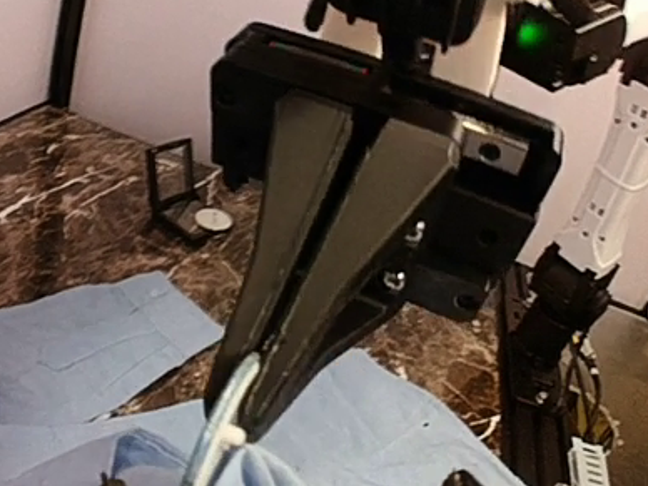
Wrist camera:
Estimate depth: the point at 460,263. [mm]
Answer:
Roughly 173mm.
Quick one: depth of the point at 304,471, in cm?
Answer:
The camera is 41.7cm from the point at 304,471.
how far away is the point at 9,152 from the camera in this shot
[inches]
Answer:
It's 25.5in away.
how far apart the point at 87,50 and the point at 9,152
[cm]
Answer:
Estimated: 26.6cm.
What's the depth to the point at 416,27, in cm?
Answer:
Looks like 11.9cm.
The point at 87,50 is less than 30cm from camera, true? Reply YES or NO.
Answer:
NO
